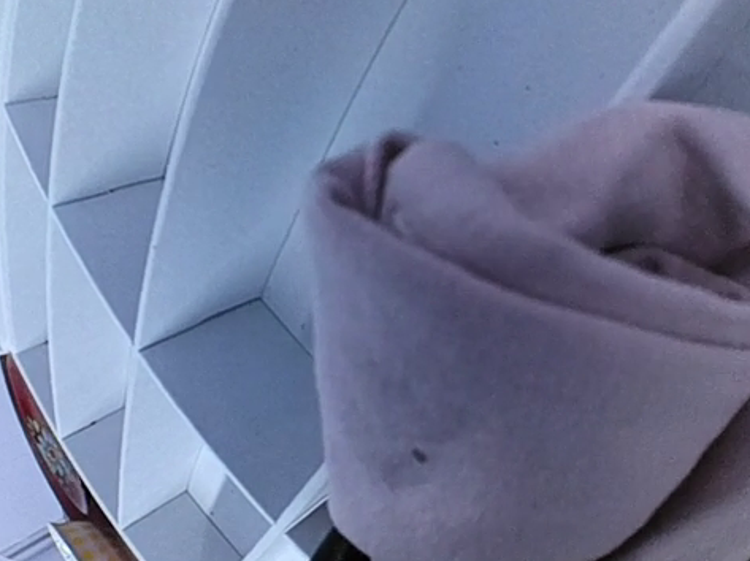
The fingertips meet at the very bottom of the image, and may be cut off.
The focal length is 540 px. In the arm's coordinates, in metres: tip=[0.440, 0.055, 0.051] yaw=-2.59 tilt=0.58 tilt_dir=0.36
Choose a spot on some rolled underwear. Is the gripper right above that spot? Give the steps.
Rolled underwear: at (554, 381)
Where the gripper would land: (522, 442)
Gap right in the image ≈ 0.022 m
Gap up in the image ≈ 0.049 m
Image right, in the arm's axes = (cos(yaw), sin(yaw)) = (cos(-2.59), sin(-2.59)) = (-0.852, -0.524)
Image up, in the arm's axes = (-sin(yaw), cos(yaw)) = (0.524, -0.852)
Move = gap right × image right + gap up × image up = 0.022 × (-0.852, -0.524) + 0.049 × (0.524, -0.852) = (0.007, -0.053) m
New position = tip + move = (0.440, 0.055) + (0.007, -0.053) = (0.447, 0.002) m
Distance to move = √(0.007² + (-0.053)²) = 0.053 m
Lined up (within 0.02 m)? 0.053 ≥ 0.02, so no
